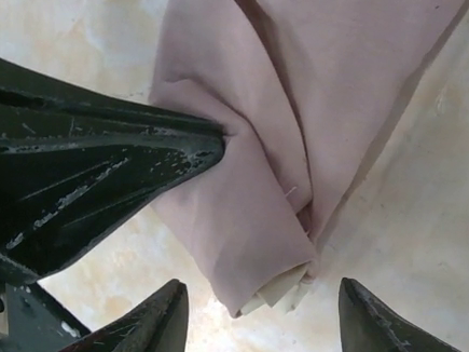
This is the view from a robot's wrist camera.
quick check: the cloth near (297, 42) left or right of the tool tip
Answer:
Right
Robot self-check: advance 3.3 inches in gripper direction; still short of the cloth?
Answer:
No
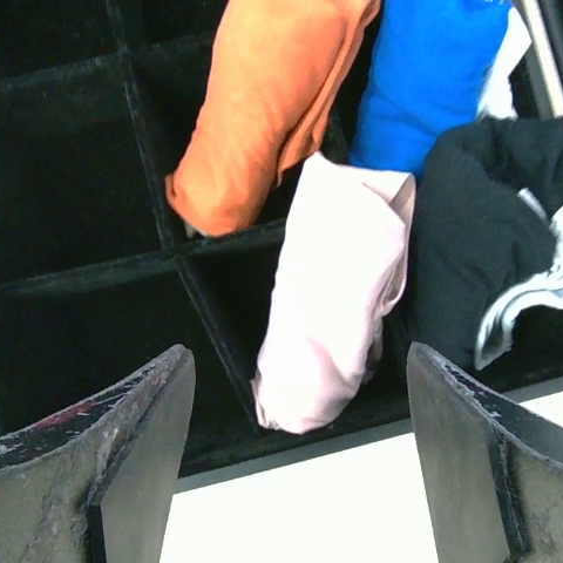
quick check: the cloth near (344, 255) left or right of the tool tip
Answer:
Right
Robot self-check: advance 0.7 inches in gripper direction; still short of the cloth near (344, 255)?
Answer:
Yes
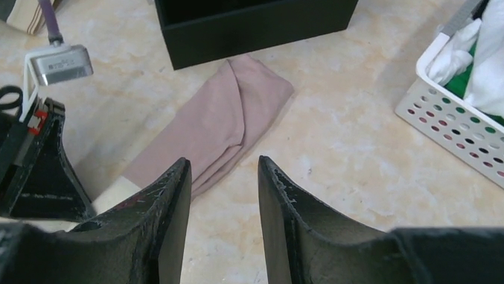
Robot self-check: advance 5 inches in gripper direction; still short of the cloth near (222, 121)?
Answer:
Yes
